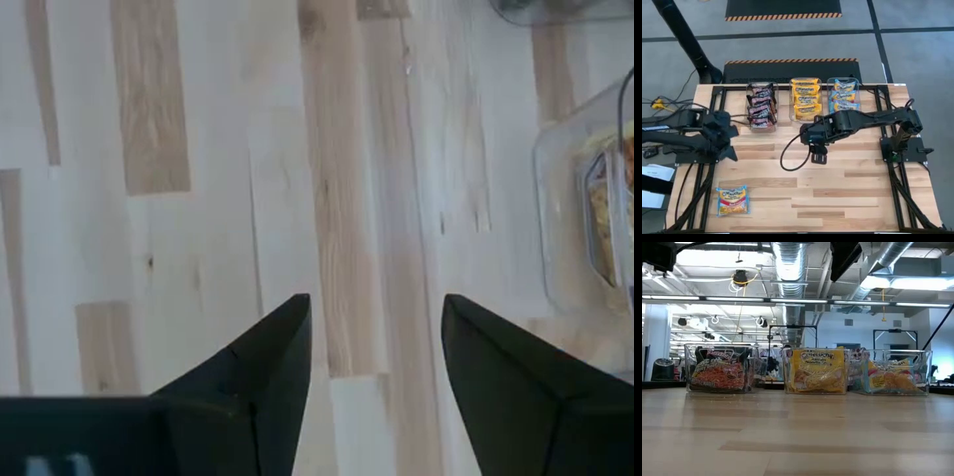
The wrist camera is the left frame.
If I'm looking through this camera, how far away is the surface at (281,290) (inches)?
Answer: 12.4 in.
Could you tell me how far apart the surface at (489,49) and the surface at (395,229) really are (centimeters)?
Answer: 15.5 cm.
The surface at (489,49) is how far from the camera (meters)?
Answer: 0.317 m.
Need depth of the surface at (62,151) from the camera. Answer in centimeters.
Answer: 31.1 cm.
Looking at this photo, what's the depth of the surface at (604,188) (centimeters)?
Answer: 28.6 cm.
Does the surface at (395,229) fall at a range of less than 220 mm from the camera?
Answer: No.
